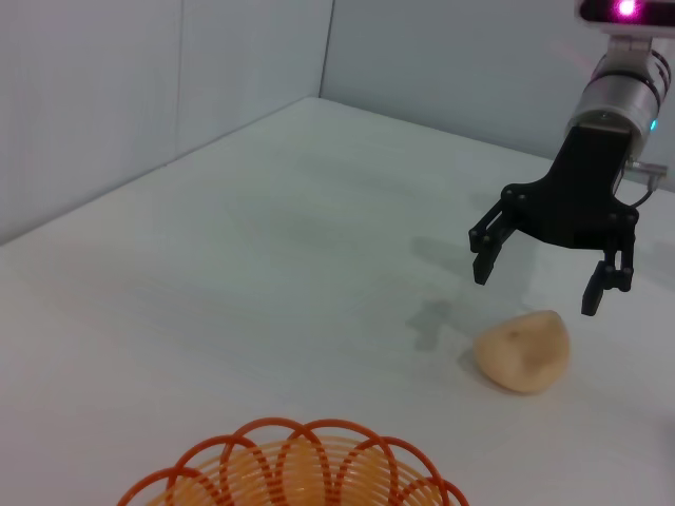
Tell me the distance between the pastry located at (x=522, y=351) and pixel (x=211, y=364). Tell me briefly. -> About 20.7 cm, straight-line.
Is distance camera to pixel (x=211, y=364) smaller than 20 cm? Return a boolean. -> False
Checking: how far is the pastry located at (x=522, y=351) from my camera right now? Answer in a sentence. -> The depth is 43.5 cm.
